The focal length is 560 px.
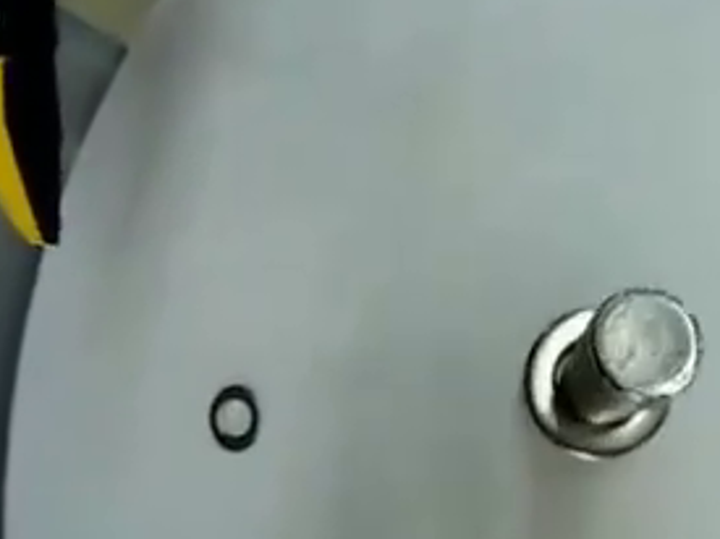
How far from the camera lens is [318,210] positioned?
173 mm

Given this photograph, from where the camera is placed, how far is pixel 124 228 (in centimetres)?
19.7

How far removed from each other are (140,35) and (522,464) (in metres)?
0.25

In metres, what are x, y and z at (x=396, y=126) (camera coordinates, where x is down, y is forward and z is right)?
(-0.046, 0.176, 0.010)

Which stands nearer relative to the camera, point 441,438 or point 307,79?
point 441,438

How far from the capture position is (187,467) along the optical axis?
0.16 m

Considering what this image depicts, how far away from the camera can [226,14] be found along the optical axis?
22.2 centimetres

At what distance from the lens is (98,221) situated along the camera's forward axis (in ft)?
0.67

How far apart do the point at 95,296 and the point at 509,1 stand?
7.14 inches

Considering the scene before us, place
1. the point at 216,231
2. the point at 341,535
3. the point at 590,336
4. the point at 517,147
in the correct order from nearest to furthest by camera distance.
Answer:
the point at 590,336, the point at 341,535, the point at 517,147, the point at 216,231

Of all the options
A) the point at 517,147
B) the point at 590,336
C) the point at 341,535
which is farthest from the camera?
the point at 517,147

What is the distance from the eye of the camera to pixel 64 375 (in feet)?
0.61

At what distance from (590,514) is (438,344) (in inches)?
2.41

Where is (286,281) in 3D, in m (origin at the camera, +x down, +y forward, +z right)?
(0.003, 0.168, -0.022)

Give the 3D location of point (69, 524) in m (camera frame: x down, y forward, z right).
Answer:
(0.082, 0.169, -0.114)

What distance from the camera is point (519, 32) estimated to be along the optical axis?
177mm

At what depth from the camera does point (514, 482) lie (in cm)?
13.1

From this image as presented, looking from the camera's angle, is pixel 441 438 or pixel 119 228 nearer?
pixel 441 438

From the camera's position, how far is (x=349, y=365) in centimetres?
15.4

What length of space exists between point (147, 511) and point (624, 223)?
172 mm

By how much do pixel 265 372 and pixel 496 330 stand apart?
0.223 feet

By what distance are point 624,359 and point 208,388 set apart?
128 mm

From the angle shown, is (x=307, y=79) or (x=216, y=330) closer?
(x=216, y=330)
